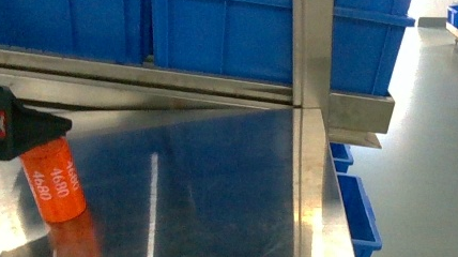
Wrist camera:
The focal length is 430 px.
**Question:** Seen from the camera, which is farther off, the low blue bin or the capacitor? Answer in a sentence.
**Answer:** Between the capacitor and the low blue bin, the one that lies farther from the camera is the low blue bin.

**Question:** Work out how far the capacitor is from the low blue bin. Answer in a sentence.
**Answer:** A straight line from the capacitor to the low blue bin would be 0.892 m long.

